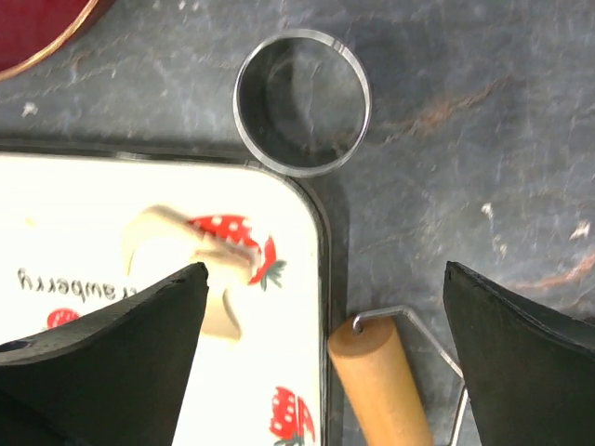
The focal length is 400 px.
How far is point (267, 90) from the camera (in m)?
0.205
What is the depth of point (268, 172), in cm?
20.6
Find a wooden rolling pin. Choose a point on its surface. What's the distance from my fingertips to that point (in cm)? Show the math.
Where the fingertips would meet: at (324, 270), depth ≈ 14.9 cm
Wooden rolling pin: at (366, 353), depth ≈ 21.0 cm
Forward = object depth − fingertip depth = 21.0 − 14.9 = 6.1 cm
Right of the fingertips ≈ 2.1 cm
Down from the fingertips ≈ 5.1 cm
Total distance = √(forward² + right² + down²) = √(6.1² + 2.1² + 5.1²) = 8.2 cm
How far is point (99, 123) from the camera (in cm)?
23.0
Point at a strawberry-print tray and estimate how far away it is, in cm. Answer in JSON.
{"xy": [38, 213], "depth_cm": 26.0}
